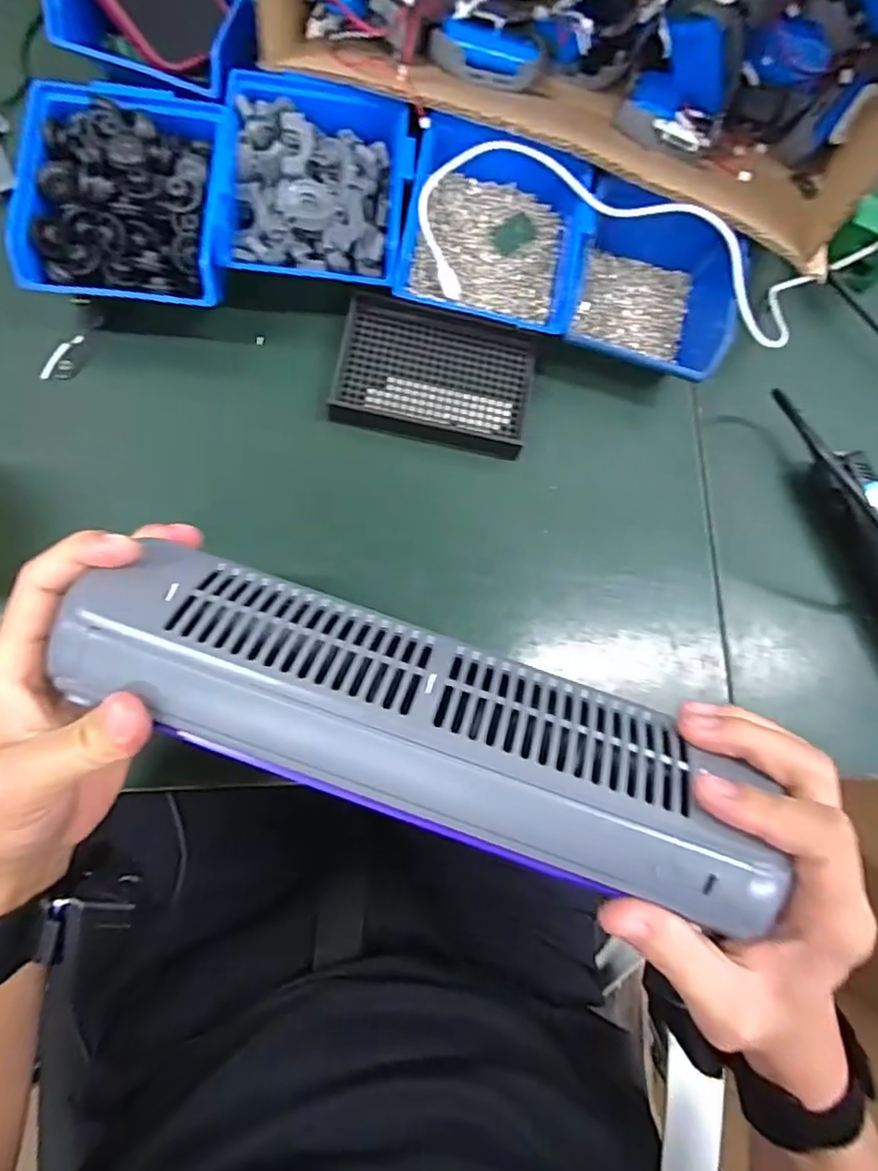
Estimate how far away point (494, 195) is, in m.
0.407
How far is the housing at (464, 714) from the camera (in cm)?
25.8
